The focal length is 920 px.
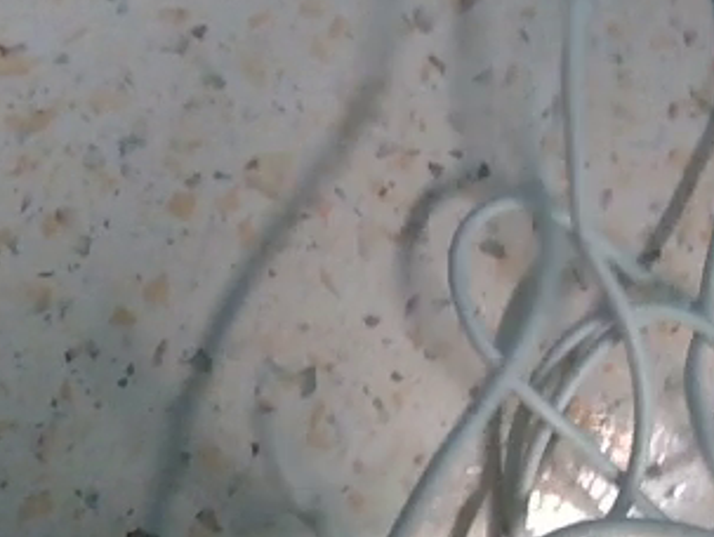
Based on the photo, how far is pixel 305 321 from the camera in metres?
0.100

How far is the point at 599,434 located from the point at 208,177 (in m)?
0.054

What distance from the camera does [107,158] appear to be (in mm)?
96

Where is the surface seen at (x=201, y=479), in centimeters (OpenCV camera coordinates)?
(-1.7, 2.2, 9.5)

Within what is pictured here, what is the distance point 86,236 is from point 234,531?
3.5 cm

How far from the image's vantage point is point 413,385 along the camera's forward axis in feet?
0.336

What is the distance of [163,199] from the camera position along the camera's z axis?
0.319ft

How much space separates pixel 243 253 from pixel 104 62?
0.024 metres

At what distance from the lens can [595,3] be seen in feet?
0.369

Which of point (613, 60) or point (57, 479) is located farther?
point (613, 60)

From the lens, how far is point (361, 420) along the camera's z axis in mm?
101

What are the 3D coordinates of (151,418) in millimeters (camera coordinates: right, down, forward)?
(-22, 16, 95)

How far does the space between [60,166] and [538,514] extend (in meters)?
0.066

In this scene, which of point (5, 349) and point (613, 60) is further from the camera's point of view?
point (613, 60)

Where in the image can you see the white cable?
[644, 382]

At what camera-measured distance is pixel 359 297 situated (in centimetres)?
10.2

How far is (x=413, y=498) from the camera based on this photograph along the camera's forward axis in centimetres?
9.8
